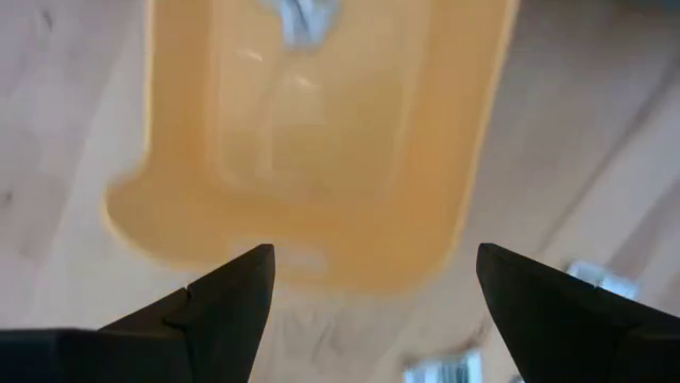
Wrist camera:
Input: The yellow tray at (312, 144) — depth?
Output: about 20 cm
Input: left or right of the gripper, the yellow tray at (312, 144)?
Output: left
Input: which way in the cam pic up or down so the jaws face the yellow tray at (312, 144)
Output: up
